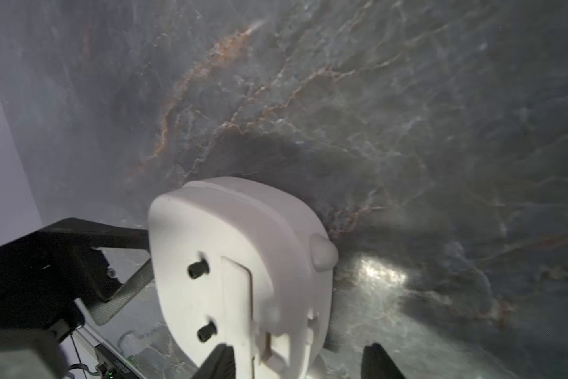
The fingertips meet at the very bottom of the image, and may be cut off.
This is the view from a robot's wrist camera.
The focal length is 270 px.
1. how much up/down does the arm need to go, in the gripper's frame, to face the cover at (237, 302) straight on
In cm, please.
up: 1 centimeter
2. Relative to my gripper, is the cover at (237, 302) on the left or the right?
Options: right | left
left
